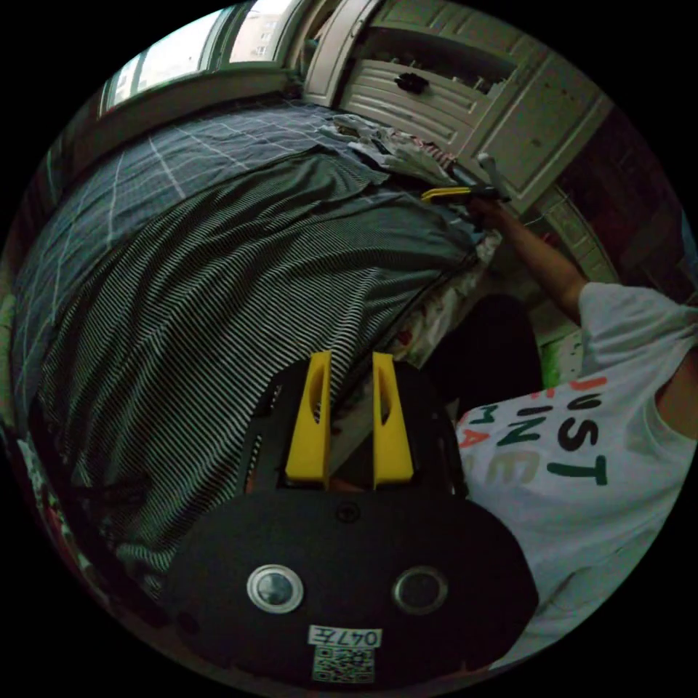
Which is at less depth: point (377, 323) or point (189, 304)?
=> point (189, 304)
What's the depth to point (267, 210) in cm?
=> around 49 cm
How far is point (218, 326) from where the picture was taken in cm?
=> around 32 cm
depth from camera for point (179, 402)
(Unit: cm)
=> around 26 cm
From where the camera is, is point (313, 337) the more distant one compared to point (376, 191)?
=> no
Please give distance of point (189, 304) from point (218, 326). (Unit: cm)
=> around 7 cm
